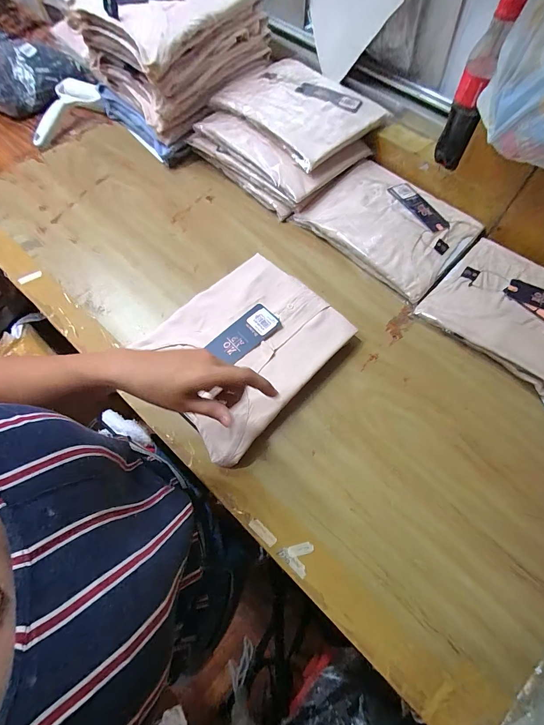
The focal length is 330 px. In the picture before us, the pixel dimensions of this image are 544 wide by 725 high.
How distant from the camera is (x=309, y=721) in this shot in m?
0.515

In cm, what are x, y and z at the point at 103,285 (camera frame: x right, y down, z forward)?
(-26.3, -11.7, 54.1)

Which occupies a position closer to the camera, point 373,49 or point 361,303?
point 361,303

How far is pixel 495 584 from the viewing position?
0.339 m

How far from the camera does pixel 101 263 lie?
1.866 feet

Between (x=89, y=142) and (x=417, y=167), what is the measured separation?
0.656 meters

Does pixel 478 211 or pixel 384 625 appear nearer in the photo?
pixel 384 625

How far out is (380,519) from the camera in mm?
375

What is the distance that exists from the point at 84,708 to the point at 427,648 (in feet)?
1.091

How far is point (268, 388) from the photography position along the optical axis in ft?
1.002

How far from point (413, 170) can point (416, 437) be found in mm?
483

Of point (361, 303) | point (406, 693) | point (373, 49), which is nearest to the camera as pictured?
point (406, 693)

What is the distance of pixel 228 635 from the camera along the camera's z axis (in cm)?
100.3

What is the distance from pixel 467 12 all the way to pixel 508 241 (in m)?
0.329

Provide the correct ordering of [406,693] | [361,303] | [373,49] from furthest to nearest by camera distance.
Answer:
[373,49] > [361,303] > [406,693]

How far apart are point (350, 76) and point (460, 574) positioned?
32.05 inches

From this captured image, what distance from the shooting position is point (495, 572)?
0.345 m

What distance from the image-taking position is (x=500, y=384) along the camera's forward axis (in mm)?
448

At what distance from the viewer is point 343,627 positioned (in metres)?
0.329

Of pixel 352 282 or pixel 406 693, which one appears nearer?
pixel 406 693

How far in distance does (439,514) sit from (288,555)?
0.189m

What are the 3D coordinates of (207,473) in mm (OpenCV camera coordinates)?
(-80, 144, 410)

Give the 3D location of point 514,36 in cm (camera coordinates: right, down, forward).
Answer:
(26.9, -35.7, 37.7)
